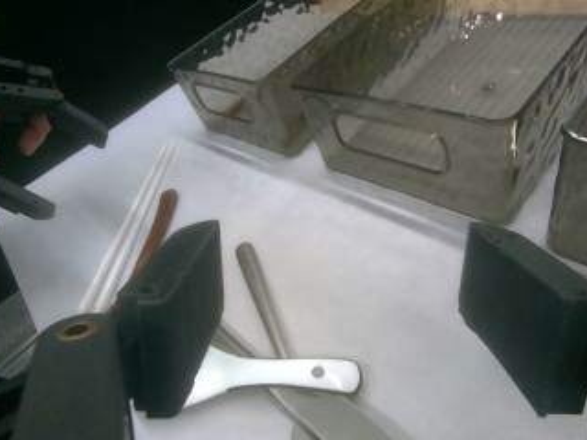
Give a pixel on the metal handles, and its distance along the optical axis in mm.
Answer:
(261, 294), 256 mm

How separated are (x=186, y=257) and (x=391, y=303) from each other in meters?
0.167

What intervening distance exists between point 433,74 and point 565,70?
0.566 feet

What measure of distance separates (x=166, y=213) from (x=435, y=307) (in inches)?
9.40

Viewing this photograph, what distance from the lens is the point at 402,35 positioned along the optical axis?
0.353 metres

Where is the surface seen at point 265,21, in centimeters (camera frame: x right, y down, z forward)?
(-3.2, -22.7, 45.4)

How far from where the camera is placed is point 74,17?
975mm

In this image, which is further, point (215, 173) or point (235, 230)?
point (215, 173)

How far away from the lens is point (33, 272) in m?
0.367

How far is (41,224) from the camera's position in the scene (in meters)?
0.419

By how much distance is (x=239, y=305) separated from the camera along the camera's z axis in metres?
0.260

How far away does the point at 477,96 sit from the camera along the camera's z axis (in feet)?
1.041

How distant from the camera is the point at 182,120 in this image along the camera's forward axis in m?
0.477

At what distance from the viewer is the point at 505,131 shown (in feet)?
0.603

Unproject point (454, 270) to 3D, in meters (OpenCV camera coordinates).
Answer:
(0.091, 0.029, 0.223)

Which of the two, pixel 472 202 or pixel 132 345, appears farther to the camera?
pixel 472 202

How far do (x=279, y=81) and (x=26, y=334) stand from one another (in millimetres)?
1291

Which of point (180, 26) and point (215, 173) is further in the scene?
point (180, 26)
